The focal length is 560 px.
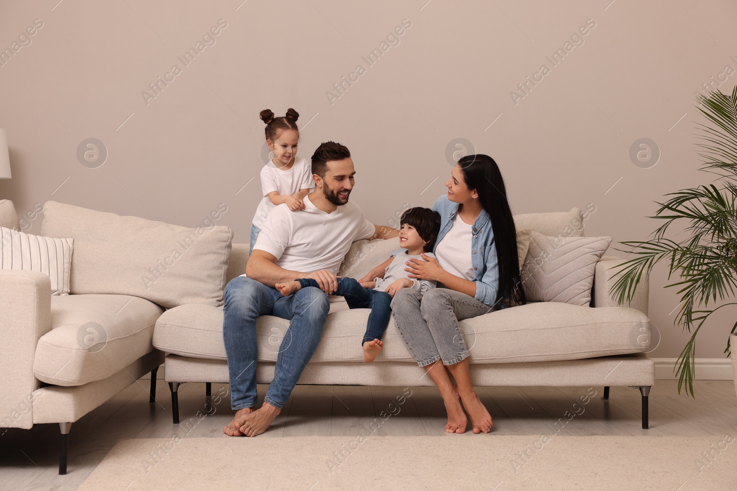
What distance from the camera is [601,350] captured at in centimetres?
210

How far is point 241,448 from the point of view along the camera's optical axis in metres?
1.92

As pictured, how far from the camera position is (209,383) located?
260cm

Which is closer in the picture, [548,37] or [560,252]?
[560,252]

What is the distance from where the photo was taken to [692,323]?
305cm

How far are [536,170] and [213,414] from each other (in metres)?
2.16

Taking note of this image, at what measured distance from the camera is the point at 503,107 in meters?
3.21

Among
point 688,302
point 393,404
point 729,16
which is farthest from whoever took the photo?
point 729,16

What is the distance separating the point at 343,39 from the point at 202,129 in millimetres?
952

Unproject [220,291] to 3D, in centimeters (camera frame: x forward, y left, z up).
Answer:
(255, 68, -21)

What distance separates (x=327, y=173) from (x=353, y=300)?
0.55 metres

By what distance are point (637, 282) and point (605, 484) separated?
0.77 m

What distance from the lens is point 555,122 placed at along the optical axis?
3.21 metres

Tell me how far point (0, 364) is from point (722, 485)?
2.16 m

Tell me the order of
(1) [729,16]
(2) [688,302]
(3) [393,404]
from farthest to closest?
(1) [729,16] > (3) [393,404] > (2) [688,302]

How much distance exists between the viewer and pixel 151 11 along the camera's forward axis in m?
3.17

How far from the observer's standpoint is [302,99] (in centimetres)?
318

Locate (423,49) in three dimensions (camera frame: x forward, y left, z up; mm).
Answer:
(3199, -315, 1122)

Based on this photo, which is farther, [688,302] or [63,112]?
[63,112]

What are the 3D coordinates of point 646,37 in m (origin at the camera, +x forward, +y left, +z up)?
(3.18, -1.58, 1.18)

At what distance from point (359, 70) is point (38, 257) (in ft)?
6.21

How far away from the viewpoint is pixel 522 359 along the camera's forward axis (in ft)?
6.89
